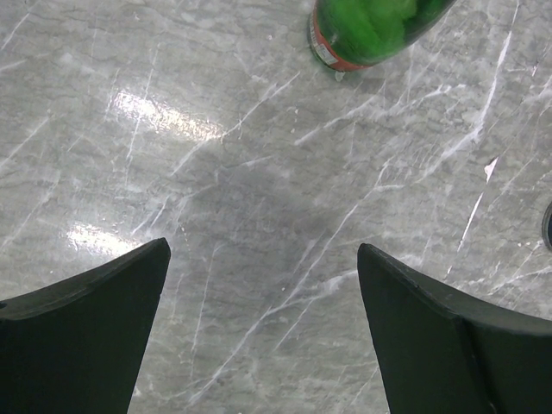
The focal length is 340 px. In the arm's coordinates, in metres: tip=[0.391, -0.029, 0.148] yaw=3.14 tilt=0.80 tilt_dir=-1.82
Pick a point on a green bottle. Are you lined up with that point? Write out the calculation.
Green bottle: at (355, 34)
Going straight down, the gripper lands at: (230, 212)
Error right in the picture: about 0.071 m
Error up in the picture: about 0.119 m
Picture right, in the arm's axes = (cos(yaw), sin(yaw)) = (cos(3.14), sin(3.14)) = (-1.000, 0.002)
Picture up, in the arm's axes = (-sin(yaw), cos(yaw)) = (-0.002, -1.000)
Move = error right * picture right + error up * picture up = 0.071 * (-1.000, 0.002) + 0.119 * (-0.002, -1.000) = (-0.071, -0.119) m
Goal = tip + move = (0.391, -0.029) + (-0.071, -0.119) = (0.320, -0.148) m
Distance to move = sqrt((-0.071)^2 + (-0.119)^2) = 0.139 m
Lined up (within 0.02 m)? 0.139 >= 0.02, so no
